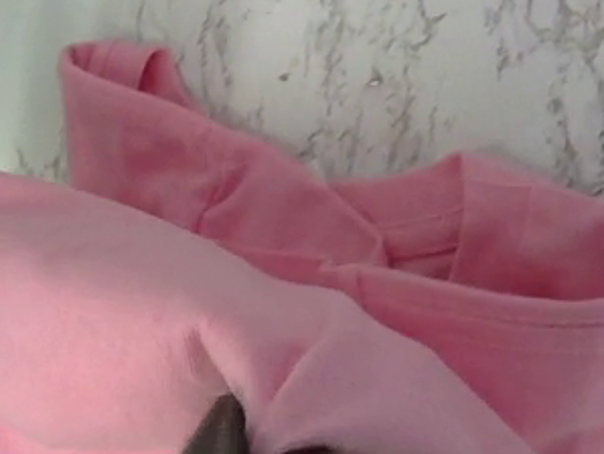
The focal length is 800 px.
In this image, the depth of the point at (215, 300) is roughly 15.6 centimeters.
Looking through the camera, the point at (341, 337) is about 14.3 centimeters away.
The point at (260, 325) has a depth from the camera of 14.5 centimeters.
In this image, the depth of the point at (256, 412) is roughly 12.5 centimeters.
